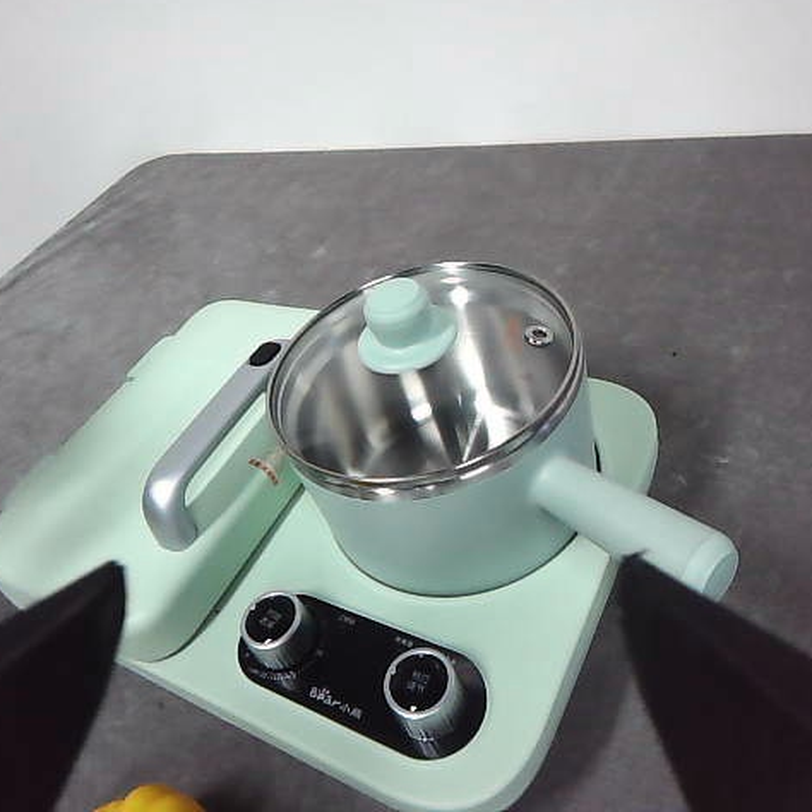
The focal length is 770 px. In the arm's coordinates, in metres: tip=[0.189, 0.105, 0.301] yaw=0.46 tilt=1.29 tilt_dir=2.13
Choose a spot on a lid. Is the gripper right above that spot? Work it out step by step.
Lid: pixel (413, 388)
Spot straight below the gripper: below the picture
Error right in the picture ~ -0.020 m
Error up in the picture ~ 0.202 m
Picture right, in the arm's axes = (cos(yaw), sin(yaw)) = (cos(0.46), sin(0.46)) = (0.896, 0.444)
Picture up, in the arm's axes = (-sin(yaw), cos(yaw)) = (-0.444, 0.896)
Move = error right * picture right + error up * picture up = -0.020 * (0.896, 0.444) + 0.202 * (-0.444, 0.896) = (-0.108, 0.172) m
New position = tip + move = (0.189, 0.105) + (-0.108, 0.172) = (0.081, 0.277) m
Length of the move = sqrt((-0.108)**2 + 0.172**2) = 0.203 m
Lined up (within 0.02 m)? 0.203 >= 0.02, so no
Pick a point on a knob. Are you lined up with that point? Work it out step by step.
Knob: pixel (276, 627)
Spot straight below the gripper: below the picture
Error right in the picture ~ -0.117 m
Error up in the picture ~ 0.148 m
Picture right, in the arm's axes = (cos(yaw), sin(yaw)) = (cos(0.46), sin(0.46)) = (0.896, 0.444)
Picture up, in the arm's axes = (-sin(yaw), cos(yaw)) = (-0.444, 0.896)
Move = error right * picture right + error up * picture up = -0.117 * (0.896, 0.444) + 0.148 * (-0.444, 0.896) = (-0.171, 0.081) m
New position = tip + move = (0.189, 0.105) + (-0.171, 0.081) = (0.018, 0.186) m
Length of the move = sqrt((-0.171)**2 + 0.081**2) = 0.189 m
Lined up (within 0.02 m)? 0.189 >= 0.02, so no
